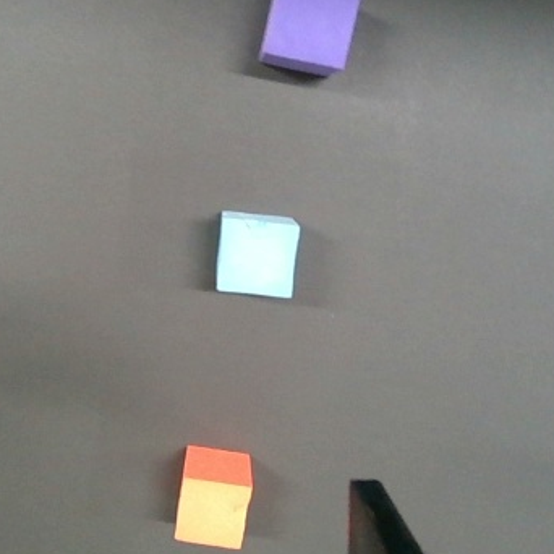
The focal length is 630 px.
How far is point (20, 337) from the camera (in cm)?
58.4
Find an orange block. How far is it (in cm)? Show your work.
Location: (213, 496)
Edge pixels: (208, 546), (221, 448)
Apparent span = √((221 − 208)² + (546 − 448)²) = 99 px
Physical span ≈ 8.7 cm
Distance = focal length × physical span / apparent span = 630 × 8.7 / 99 = 55.4 cm
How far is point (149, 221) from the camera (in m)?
0.558
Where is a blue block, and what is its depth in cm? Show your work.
Location: (258, 253)
Edge pixels: (253, 296), (261, 214)
Apparent span = √((261 − 253)² + (296 − 214)²) = 82 px
Physical span ≈ 6.7 cm
Distance = focal length × physical span / apparent span = 630 × 6.7 / 82 = 51.5 cm
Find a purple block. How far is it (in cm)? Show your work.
Location: (310, 21)
Edge pixels: (267, 15), (352, 34)
Apparent span = √((352 − 267)² + (34 − 15)²) = 87 px
Physical span ≈ 6.6 cm
Distance = focal length × physical span / apparent span = 630 × 6.6 / 87 = 47.8 cm
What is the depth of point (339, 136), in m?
0.537
